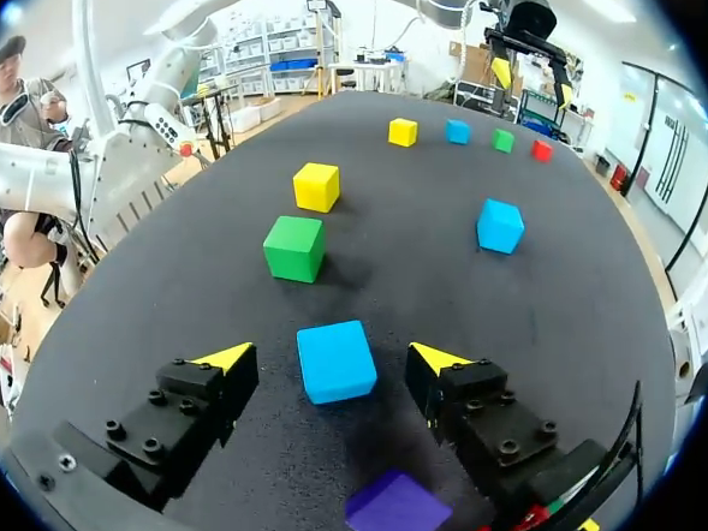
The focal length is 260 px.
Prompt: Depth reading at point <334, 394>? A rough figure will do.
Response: around 0.09 meters

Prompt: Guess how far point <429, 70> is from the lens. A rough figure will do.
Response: around 2.93 meters

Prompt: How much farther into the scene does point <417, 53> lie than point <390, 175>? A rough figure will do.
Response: around 2.52 meters

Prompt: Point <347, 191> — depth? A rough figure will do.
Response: around 0.24 meters

